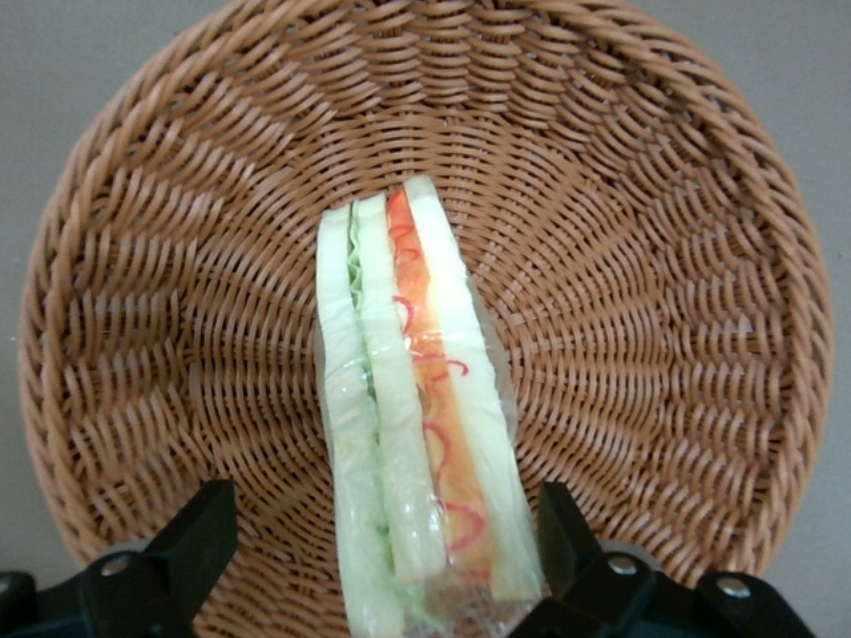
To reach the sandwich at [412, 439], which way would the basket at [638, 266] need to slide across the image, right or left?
left

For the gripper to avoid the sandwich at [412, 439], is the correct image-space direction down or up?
down

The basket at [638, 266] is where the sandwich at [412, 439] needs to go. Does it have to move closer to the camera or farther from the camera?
farther

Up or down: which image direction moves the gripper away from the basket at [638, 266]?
down

